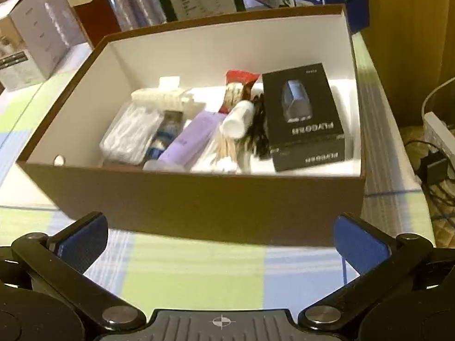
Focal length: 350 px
To move the power strip onto the spot of the purple tube by the shortest path, which way does it go in the image, left or right?
(A) left
(B) right
(A)
To carry something from the power strip over to the purple tube, which direction in the camera image does the arm travel, right or left?
(A) right
(B) left
(B)
If the robot was trying to centre the black device box at pixel (303, 119), did its aim overshoot to the left?
(A) yes
(B) no
(A)
Is the horizontal gap from the black device box at pixel (303, 119) to the right edge bigger than half the image width?
(A) yes
(B) no
(B)
